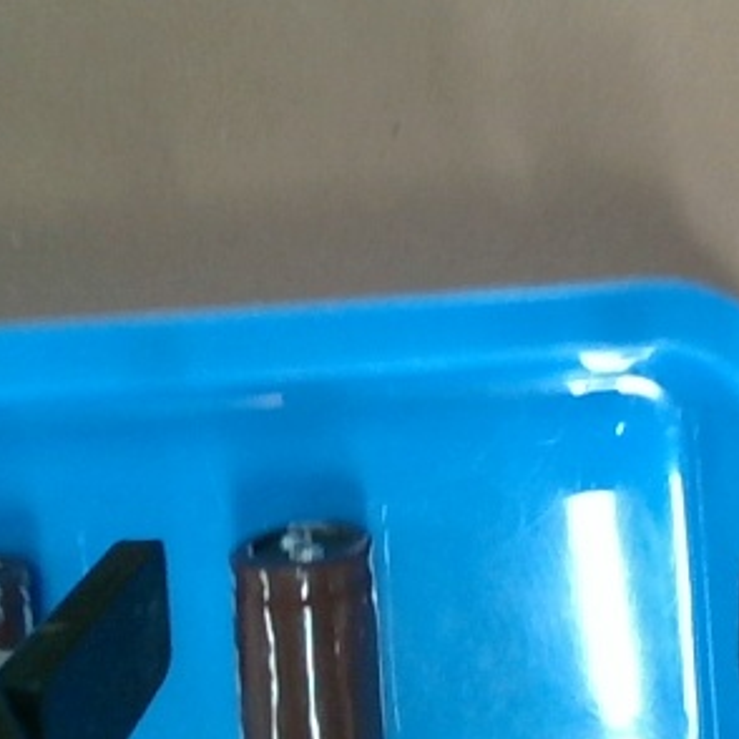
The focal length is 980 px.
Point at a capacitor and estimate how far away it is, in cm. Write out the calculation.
Position in the image: (305, 669)
Edge pixels: (239, 678), (379, 669)
Size in the image = √((379 − 239)² + (678 − 669)²) = 140 px
Physical size ≈ 2.8 cm
Distance = focal length × physical size ÷ size in the image = 980 × 2.8 ÷ 140 = 19.6 cm
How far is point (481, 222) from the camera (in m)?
0.224
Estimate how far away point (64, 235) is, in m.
0.220
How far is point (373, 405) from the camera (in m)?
0.222
